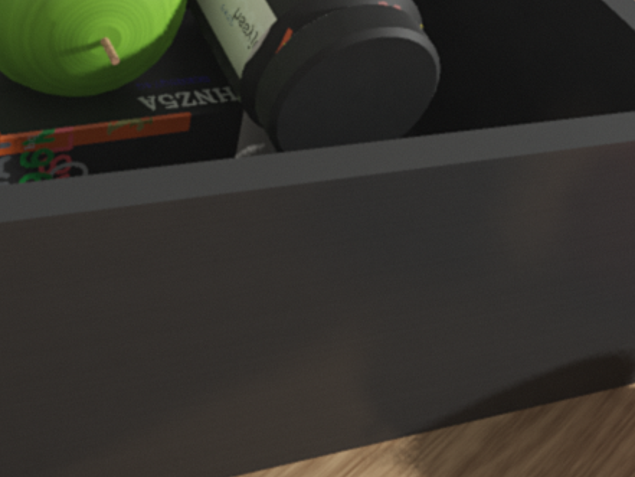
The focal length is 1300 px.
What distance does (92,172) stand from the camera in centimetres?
42.5

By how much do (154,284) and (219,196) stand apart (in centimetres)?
3.1

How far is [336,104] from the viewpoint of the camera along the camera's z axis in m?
0.408

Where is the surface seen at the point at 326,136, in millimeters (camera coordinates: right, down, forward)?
(3, -33, 418)

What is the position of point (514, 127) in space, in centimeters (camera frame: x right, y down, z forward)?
(5.9, -3.3, 38.6)

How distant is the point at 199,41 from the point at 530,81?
0.434 ft

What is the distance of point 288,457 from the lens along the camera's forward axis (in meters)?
0.425

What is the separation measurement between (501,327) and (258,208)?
0.394ft

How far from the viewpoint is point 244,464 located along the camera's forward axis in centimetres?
41.7

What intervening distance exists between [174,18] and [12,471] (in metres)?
0.145

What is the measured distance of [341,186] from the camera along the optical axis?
0.352 m

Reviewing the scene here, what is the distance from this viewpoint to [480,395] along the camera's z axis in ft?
1.476

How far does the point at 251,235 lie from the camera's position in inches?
13.75

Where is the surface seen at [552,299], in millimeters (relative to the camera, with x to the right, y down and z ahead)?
(78, 20, 430)

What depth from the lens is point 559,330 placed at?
444 millimetres

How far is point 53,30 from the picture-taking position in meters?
0.380
